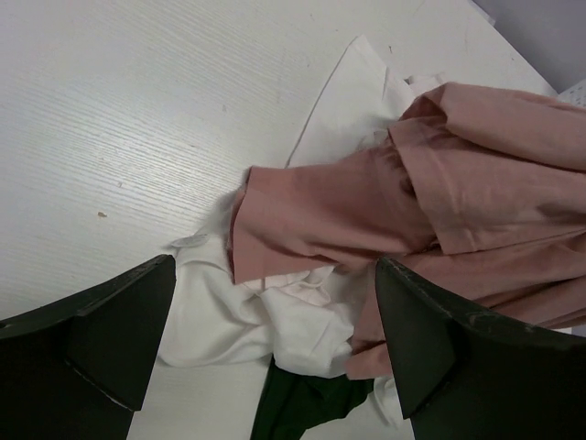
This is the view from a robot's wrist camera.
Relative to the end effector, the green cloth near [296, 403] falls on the right.
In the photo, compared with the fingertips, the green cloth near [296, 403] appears lower.
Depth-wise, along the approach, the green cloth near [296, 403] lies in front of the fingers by 1 centimetre.
